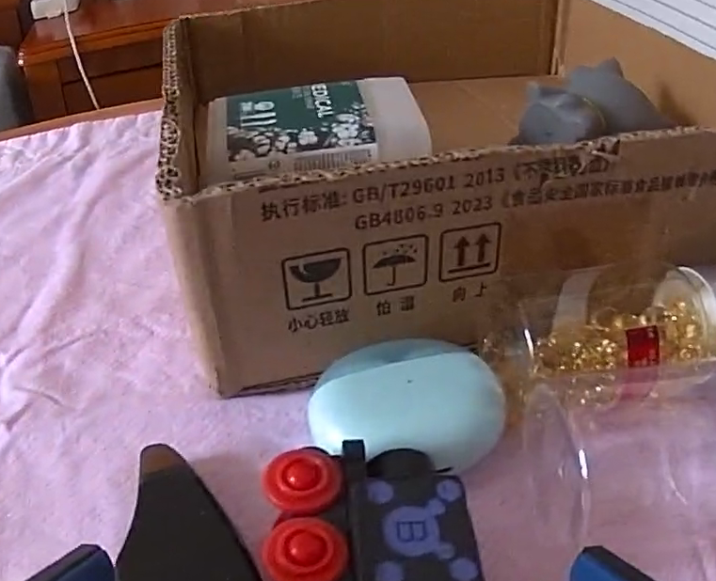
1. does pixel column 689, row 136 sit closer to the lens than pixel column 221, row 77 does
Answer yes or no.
yes
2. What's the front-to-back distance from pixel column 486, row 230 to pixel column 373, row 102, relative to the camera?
2.4 inches
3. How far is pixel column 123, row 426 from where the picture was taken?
8.5 inches
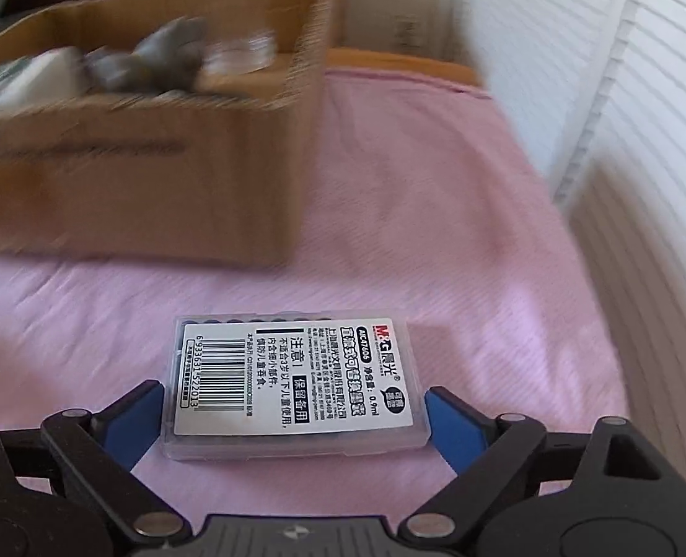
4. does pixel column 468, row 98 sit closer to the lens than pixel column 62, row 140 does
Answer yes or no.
no
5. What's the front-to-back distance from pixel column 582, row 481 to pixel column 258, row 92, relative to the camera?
8.4 inches
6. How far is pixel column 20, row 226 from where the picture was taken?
6.6 inches
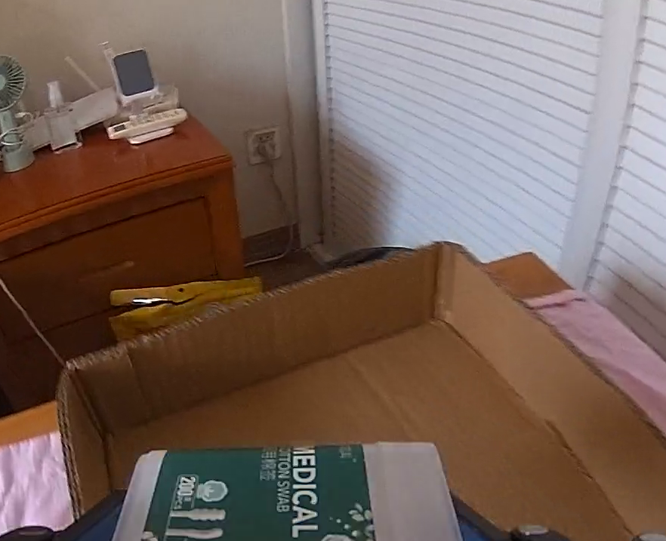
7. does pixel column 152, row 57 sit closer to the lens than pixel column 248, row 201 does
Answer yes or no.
yes
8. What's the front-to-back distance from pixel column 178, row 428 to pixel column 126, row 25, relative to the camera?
26.8 inches
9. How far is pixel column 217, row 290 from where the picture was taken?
34.4 inches
